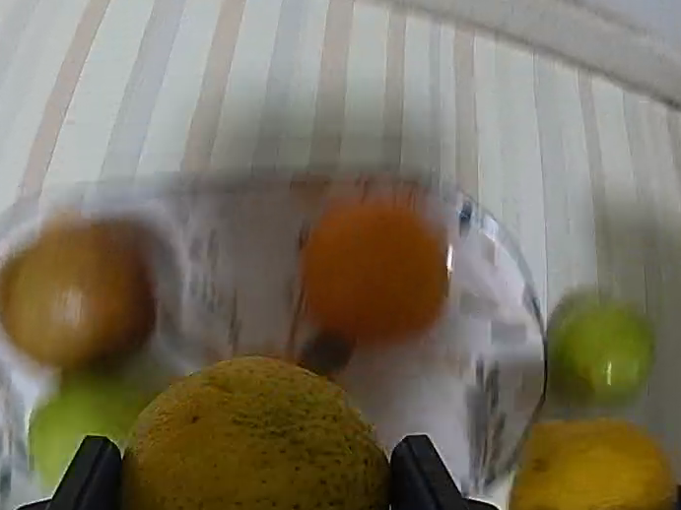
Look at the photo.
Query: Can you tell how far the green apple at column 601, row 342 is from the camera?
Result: From the lens, the green apple at column 601, row 342 is about 25 cm away.
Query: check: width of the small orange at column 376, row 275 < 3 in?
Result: Yes.
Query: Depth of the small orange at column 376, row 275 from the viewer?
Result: Seen from the camera, the small orange at column 376, row 275 lies at a depth of 23 cm.
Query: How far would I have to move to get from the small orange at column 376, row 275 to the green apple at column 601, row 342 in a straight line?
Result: The segment joining the small orange at column 376, row 275 and the green apple at column 601, row 342 has a length of 12 cm.
